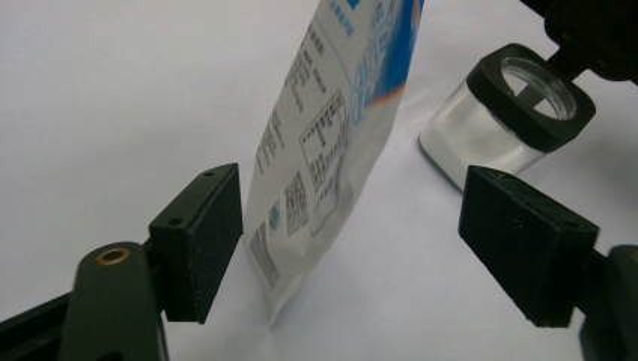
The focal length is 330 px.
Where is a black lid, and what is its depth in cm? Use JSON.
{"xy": [545, 133], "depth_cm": 19.0}
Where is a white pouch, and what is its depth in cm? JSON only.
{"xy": [331, 121], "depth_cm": 10.9}
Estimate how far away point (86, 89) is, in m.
0.210
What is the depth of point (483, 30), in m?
0.419
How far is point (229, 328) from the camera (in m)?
0.162
